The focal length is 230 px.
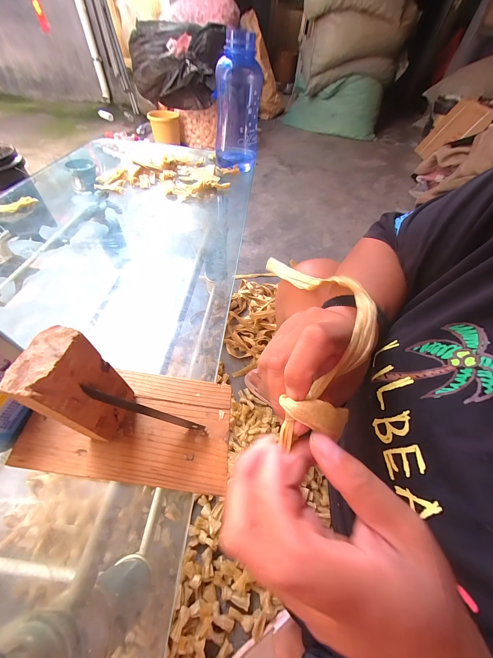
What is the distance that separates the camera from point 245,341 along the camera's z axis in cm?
78.4

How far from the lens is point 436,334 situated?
0.667 feet

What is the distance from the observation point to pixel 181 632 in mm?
405

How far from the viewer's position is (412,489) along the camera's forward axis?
177 millimetres

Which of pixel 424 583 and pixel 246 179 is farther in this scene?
pixel 246 179

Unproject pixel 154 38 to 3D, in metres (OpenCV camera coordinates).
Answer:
(-0.536, -1.685, 1.347)

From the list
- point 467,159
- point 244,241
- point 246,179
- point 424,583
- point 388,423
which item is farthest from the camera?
point 467,159

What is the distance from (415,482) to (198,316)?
27.3cm

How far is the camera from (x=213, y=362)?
28.0 centimetres

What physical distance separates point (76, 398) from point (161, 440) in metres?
0.078

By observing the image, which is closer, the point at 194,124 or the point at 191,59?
the point at 191,59

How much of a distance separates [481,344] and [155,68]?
2.052 m

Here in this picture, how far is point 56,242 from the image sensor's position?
380 mm

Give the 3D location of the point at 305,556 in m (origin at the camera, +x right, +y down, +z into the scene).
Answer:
(0.021, 0.084, 0.086)

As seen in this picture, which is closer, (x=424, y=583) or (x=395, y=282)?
(x=424, y=583)

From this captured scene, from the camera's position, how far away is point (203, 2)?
152.8 centimetres

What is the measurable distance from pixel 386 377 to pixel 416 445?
0.064m

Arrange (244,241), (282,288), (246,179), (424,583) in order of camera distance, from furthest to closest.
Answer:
1. (244,241)
2. (246,179)
3. (282,288)
4. (424,583)

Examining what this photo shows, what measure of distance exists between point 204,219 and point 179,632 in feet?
2.459

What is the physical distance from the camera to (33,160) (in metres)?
1.568

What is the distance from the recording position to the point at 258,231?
127.5cm

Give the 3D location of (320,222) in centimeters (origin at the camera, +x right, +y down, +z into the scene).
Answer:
(44.1, -64.1, 140.1)

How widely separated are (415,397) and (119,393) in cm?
24.7
